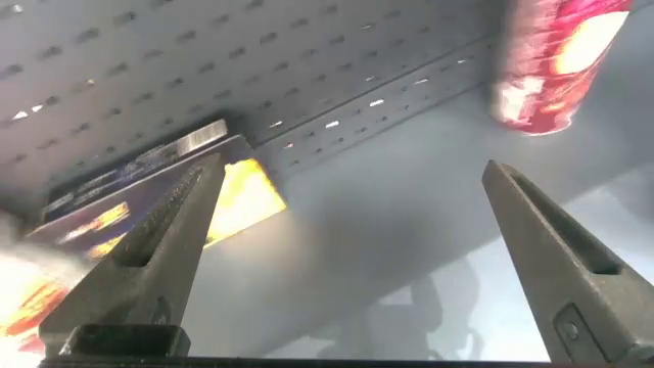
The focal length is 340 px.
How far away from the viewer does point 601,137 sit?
29.2 centimetres

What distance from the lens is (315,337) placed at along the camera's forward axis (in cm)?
26.0

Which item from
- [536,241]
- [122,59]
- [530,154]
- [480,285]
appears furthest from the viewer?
[530,154]

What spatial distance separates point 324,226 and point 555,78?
8.79 inches

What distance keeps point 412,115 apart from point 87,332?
33.0 cm

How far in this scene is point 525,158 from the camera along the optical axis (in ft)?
0.989

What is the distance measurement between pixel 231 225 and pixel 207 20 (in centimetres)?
17.2

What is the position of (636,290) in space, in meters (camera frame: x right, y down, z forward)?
(0.069, 0.023, 0.073)

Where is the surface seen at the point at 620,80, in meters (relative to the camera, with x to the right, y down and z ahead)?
(0.289, -0.106, 0.322)

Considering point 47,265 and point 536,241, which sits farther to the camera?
point 47,265

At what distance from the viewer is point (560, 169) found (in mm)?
288

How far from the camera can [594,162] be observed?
283 millimetres

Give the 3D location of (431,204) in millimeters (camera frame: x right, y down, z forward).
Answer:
(95, 14, 299)

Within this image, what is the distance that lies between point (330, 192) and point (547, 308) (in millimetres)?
248

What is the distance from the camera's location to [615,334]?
0.067 meters

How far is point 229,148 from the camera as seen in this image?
24.4 centimetres

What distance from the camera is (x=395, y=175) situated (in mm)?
322

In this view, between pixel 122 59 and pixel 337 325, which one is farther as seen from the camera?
pixel 337 325

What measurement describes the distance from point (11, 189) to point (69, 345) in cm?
25.9

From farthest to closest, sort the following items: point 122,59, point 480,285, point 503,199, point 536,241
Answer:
point 480,285 → point 122,59 → point 503,199 → point 536,241

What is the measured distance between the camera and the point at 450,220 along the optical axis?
0.943 ft

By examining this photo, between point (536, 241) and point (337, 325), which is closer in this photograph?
point (536, 241)

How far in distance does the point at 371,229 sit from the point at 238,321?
139 mm
